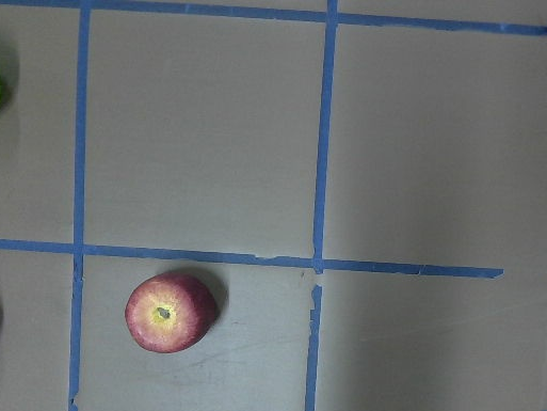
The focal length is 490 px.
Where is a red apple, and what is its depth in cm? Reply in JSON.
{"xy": [171, 310], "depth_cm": 44.0}
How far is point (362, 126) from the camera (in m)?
0.484
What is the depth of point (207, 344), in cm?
50.0
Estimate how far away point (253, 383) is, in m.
0.502
